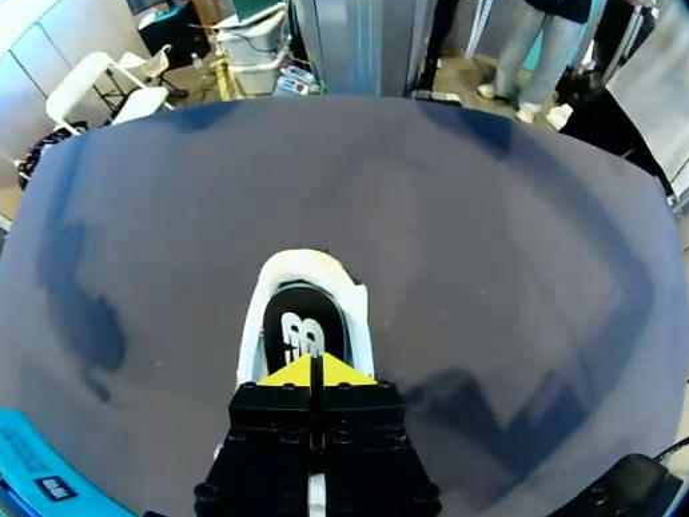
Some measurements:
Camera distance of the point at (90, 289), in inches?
10.9 in.
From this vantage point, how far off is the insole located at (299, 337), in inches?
7.5 in.
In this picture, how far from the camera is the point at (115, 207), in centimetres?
32.1 cm.
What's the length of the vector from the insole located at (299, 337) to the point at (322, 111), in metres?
0.313 m.
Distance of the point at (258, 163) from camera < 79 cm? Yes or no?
Yes.
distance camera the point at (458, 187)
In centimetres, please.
31.3 cm.
